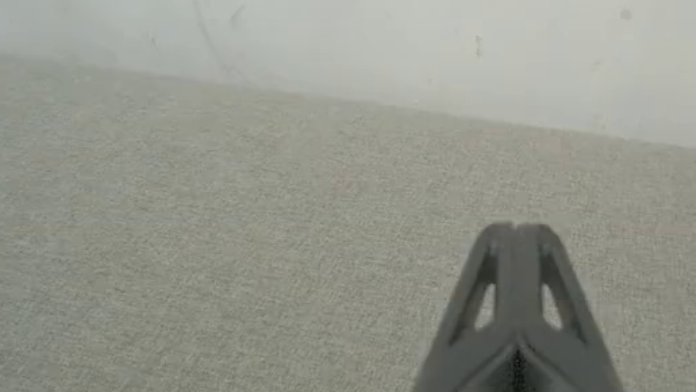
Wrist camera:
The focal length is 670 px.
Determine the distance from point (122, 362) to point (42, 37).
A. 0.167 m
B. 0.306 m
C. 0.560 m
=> C.
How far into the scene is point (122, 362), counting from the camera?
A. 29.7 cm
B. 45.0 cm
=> A.
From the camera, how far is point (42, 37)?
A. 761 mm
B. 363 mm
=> A.
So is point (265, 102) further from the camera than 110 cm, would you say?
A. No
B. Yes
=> A.
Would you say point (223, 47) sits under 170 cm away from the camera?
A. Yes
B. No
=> A.
